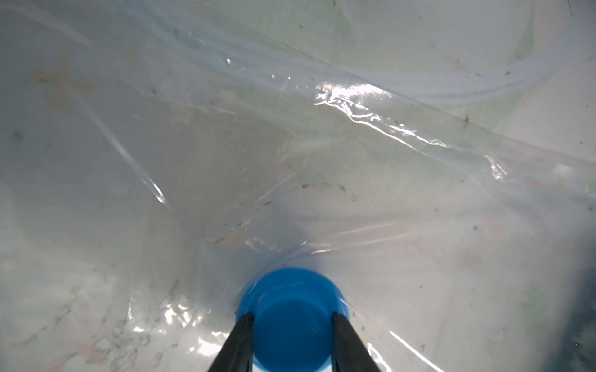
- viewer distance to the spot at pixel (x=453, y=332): 5.2 in
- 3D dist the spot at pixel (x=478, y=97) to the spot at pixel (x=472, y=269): 3.9 in
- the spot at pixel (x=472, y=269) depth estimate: 5.2 in
